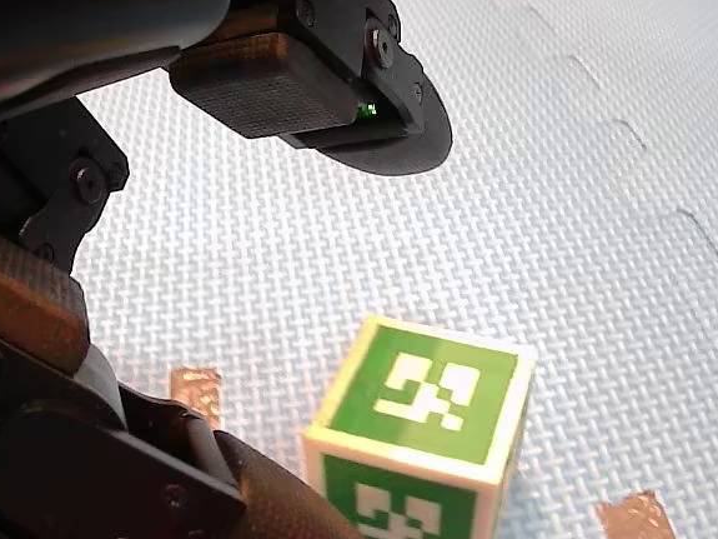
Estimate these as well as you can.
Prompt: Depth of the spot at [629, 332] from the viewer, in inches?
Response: 8.0 in

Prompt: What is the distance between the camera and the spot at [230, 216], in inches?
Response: 9.7 in

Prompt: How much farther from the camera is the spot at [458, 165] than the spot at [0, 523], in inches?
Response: 7.4 in

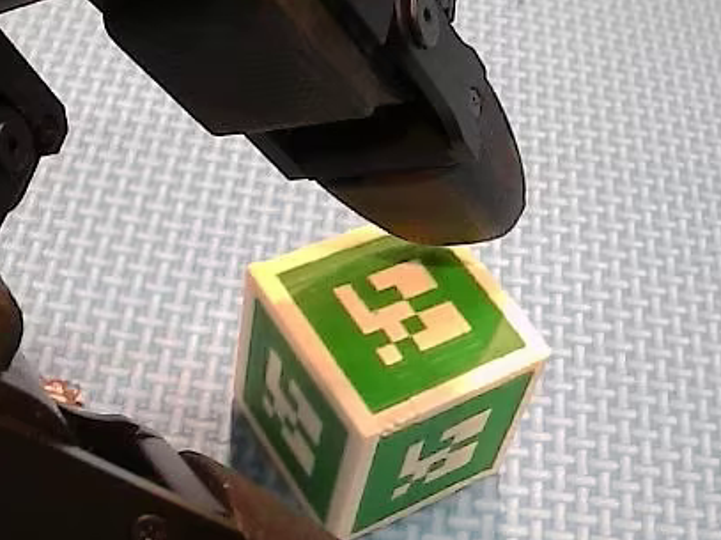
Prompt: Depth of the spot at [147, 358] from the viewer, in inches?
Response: 8.3 in

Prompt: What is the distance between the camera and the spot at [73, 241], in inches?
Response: 8.9 in

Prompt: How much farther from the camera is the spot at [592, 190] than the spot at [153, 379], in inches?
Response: 1.9 in

